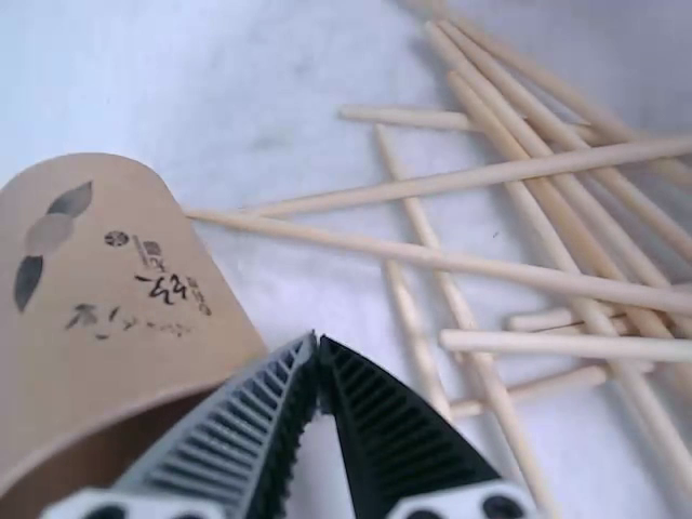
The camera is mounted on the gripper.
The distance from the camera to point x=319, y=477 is 14 cm.
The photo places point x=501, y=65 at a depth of 16 cm.
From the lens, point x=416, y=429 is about 9 cm away.
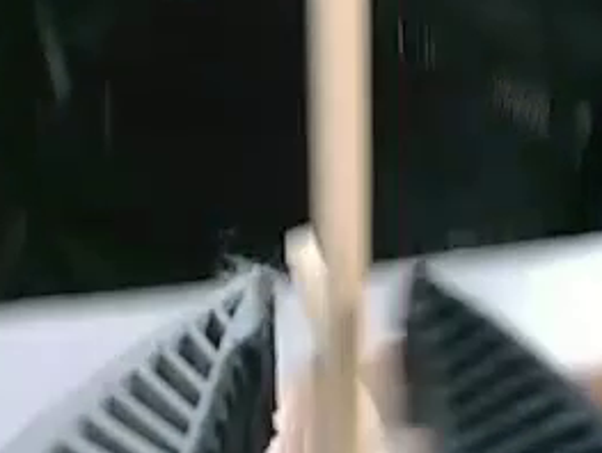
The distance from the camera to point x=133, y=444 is 10 cm.
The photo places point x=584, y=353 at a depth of 38 cm.
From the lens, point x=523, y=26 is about 46 cm away.
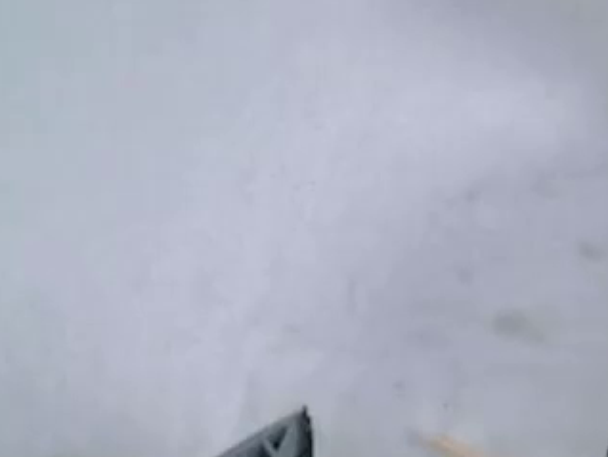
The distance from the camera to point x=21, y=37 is 34 cm.
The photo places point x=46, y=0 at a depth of 35 cm.
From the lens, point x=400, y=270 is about 24 cm away.
